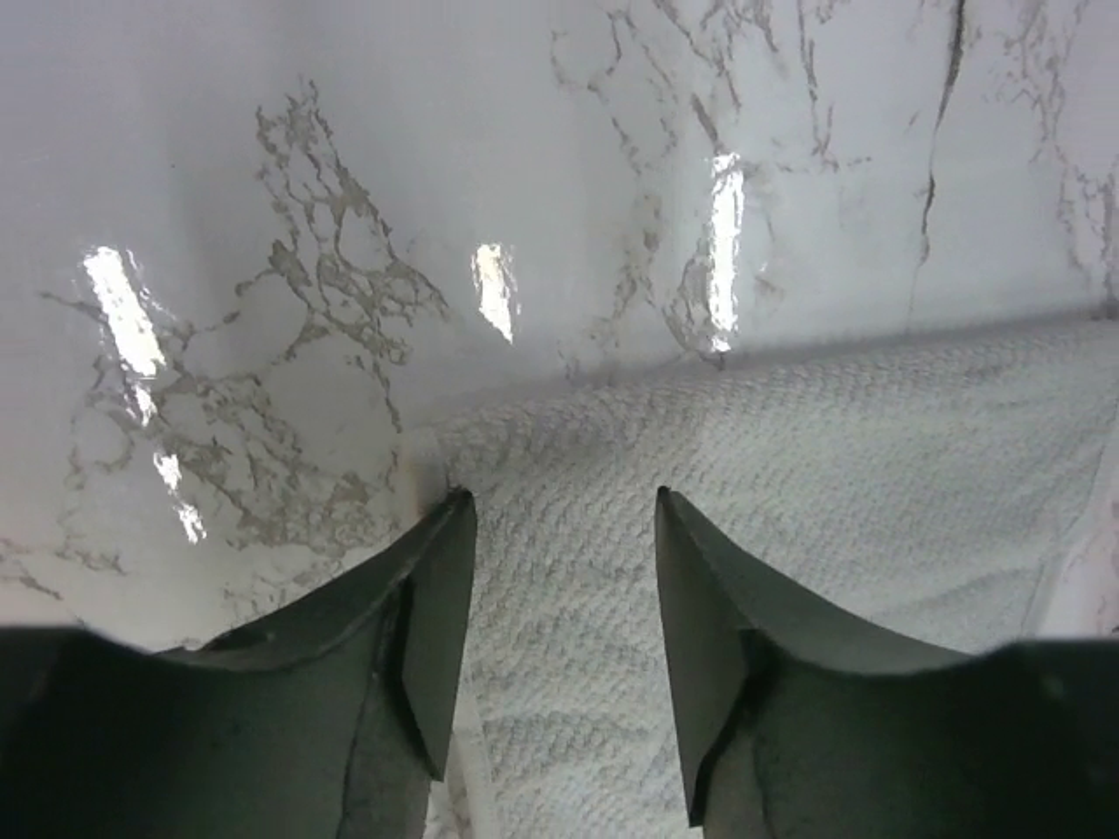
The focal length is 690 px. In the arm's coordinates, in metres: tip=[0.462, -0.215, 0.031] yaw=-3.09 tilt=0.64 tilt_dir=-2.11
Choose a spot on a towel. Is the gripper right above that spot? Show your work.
Towel: pixel (911, 479)
Going straight down, the gripper lands at: (541, 484)
Gap right in the picture: about 0.120 m
Gap up in the picture: about -0.021 m
Picture right, in the arm's axes = (cos(yaw), sin(yaw)) = (cos(-3.09), sin(-3.09)) = (-0.999, -0.052)
Picture up, in the arm's axes = (-sin(yaw), cos(yaw)) = (0.052, -0.999)
Move = gap right * picture right + gap up * picture up = 0.120 * (-0.999, -0.052) + (-0.021) * (0.052, -0.999) = (-0.121, 0.015) m
New position = tip + move = (0.462, -0.215) + (-0.121, 0.015) = (0.341, -0.200) m
Distance to move = sqrt((-0.121)^2 + 0.015^2) = 0.122 m
Lined up (within 0.02 m)? 0.122 >= 0.02, so no
